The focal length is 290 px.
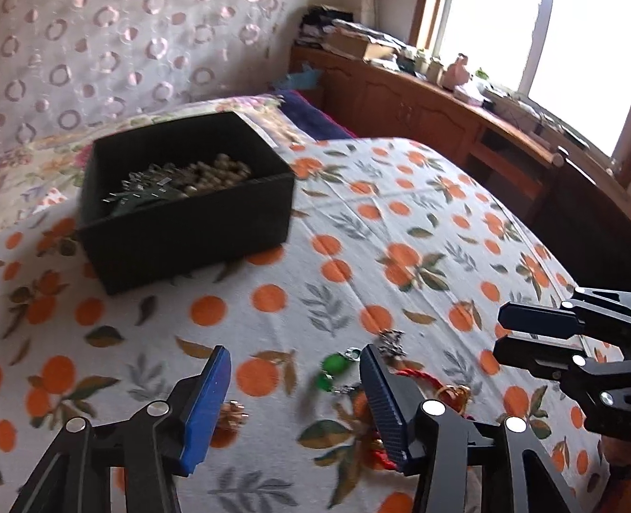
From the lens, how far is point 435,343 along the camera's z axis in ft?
0.552

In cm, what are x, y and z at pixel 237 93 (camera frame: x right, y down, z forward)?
(-53.3, -117.8, 182.4)

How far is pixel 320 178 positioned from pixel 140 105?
190.4cm

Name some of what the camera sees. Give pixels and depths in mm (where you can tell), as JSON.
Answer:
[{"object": "red twisted cord bracelet", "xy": [411, 376]}, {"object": "orange-patterned white cloth", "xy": [344, 258], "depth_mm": 205}, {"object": "thin chain", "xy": [330, 369]}]

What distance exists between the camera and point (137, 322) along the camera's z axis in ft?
0.466

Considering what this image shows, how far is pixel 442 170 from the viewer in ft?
1.165

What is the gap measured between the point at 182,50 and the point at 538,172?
2063mm

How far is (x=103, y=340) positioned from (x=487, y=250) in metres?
0.316

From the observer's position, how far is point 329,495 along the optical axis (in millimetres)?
100

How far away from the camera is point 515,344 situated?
121mm

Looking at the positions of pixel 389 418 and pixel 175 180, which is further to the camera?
pixel 175 180

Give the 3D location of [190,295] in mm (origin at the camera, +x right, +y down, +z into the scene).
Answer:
(-74, 23, 162)

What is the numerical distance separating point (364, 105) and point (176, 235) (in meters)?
1.660

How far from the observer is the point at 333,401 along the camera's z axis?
0.134m

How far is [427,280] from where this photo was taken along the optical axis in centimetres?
20.5

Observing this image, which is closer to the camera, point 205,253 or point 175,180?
point 205,253

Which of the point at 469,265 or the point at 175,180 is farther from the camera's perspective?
the point at 469,265

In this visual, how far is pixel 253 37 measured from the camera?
1574 mm
